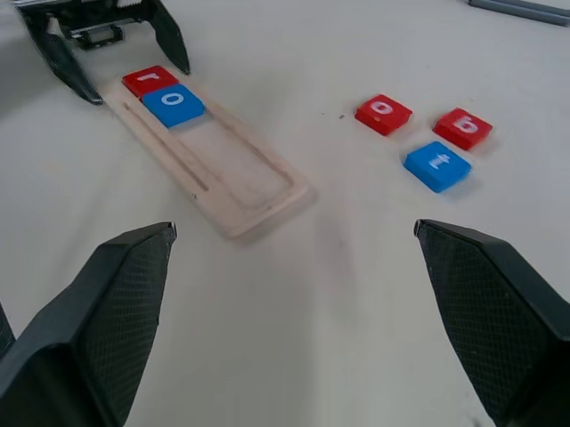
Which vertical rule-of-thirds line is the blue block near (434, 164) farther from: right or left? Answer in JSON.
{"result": "left"}

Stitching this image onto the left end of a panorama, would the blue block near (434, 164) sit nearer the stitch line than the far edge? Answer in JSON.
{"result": "yes"}

